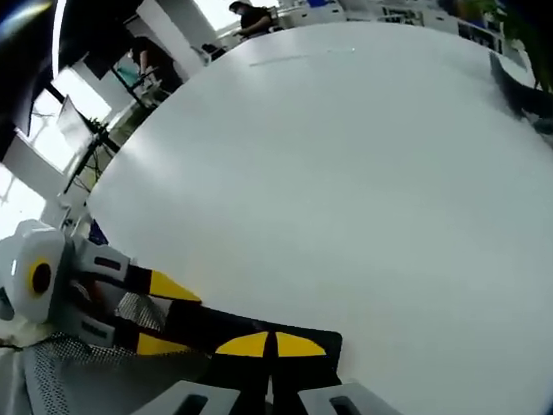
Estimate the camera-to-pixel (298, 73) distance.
~14.3 inches.
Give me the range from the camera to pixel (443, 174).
~6.0 inches.
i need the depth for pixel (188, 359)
~5.2 inches.
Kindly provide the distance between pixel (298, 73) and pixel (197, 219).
~13.5 inches.
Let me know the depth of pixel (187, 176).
~11.5 inches.
